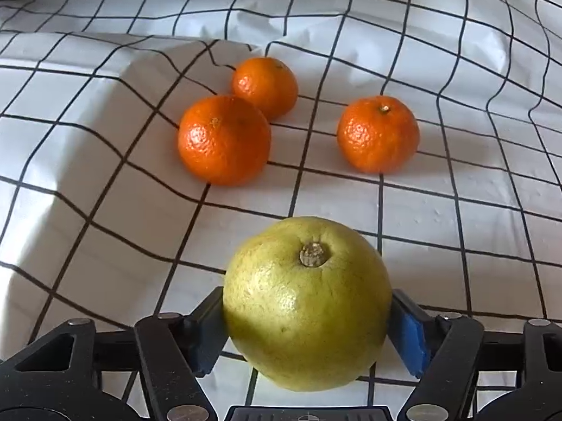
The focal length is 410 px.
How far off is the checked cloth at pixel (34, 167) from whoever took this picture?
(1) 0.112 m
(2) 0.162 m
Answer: (2) 0.162 m
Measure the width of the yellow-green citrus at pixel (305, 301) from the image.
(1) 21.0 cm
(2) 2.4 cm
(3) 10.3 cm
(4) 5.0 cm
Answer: (4) 5.0 cm
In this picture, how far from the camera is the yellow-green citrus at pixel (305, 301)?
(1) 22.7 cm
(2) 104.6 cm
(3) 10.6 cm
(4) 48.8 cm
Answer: (3) 10.6 cm
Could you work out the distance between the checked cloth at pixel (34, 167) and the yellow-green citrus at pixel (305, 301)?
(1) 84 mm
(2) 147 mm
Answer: (2) 147 mm
